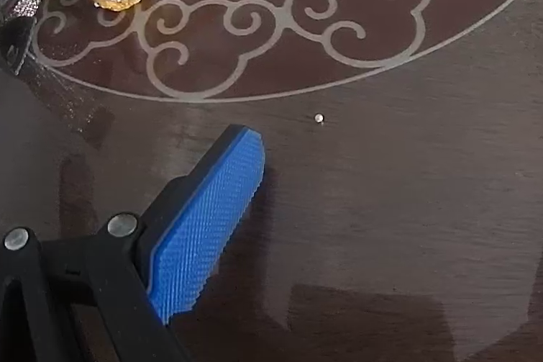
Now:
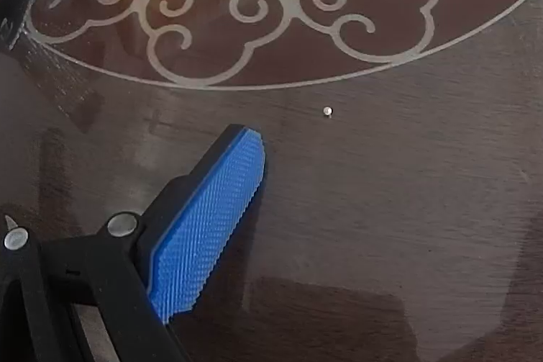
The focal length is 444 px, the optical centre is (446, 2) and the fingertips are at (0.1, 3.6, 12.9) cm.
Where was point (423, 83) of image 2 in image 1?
[416, 86]
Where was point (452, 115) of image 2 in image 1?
[444, 119]
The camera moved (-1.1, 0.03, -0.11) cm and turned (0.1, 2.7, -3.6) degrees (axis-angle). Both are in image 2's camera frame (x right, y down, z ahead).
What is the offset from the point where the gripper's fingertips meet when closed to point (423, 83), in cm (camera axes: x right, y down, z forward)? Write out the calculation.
In image 1: (416, 86)
Lens distortion: small
With the camera's turn undone = (416, 86) rotated by (-0.1, -2.7, 3.6) degrees = (390, 84)
Parallax in x = 390 - 423 = -33 px
Pixels from centre = 390 - 446 = -56 px
Depth = (focal length × move right - pixels from centre × move ahead) / parallax = (444 × (-1.1) - (-56) × (-0.11)) / (-33) = (-488.4 - 6.16) / (-33) = -494.56 / (-33) = 15.0 cm
Right of the camera = (x - centre x) × depth / focal length = (423 - 446) × 15.0 / 444 = -0.8 cm
Down from the camera = (y - centre y) × depth / focal length = (83 - 2) × 15.0 / 444 = 2.7 cm
Offset = (right, down, depth) - fingertips = (-0.8, 2.7, 15.0) - (0.1, 3.6, 12.9) = (-0.9, -0.9, 2.1) cm
Between the fingers? no
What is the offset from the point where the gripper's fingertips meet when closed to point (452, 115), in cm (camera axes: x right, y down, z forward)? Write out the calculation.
In image 1: (444, 119)
Lens distortion: small
With the camera's turn undone = (444, 119) rotated by (-0.1, -2.7, 3.6) degrees = (416, 119)
Parallax in x = 416 - 452 = -36 px
Pixels from centre = 416 - 446 = -30 px
Depth = (focal length × move right - pixels from centre × move ahead) / parallax = (444 × (-1.1) - (-30) × (-0.11)) / (-36) = (-488.4 - 3.3) / (-36) = -491.7 / (-36) = 13.7 cm
Right of the camera = (x - centre x) × depth / focal length = (452 - 446) × 13.7 / 444 = 0.2 cm
Down from the camera = (y - centre y) × depth / focal length = (115 - 2) × 13.7 / 444 = 3.5 cm
Offset = (right, down, depth) - fingertips = (0.2, 3.5, 13.7) - (0.1, 3.6, 12.9) = (0.1, -0.1, 0.8) cm
Between the fingers? maybe
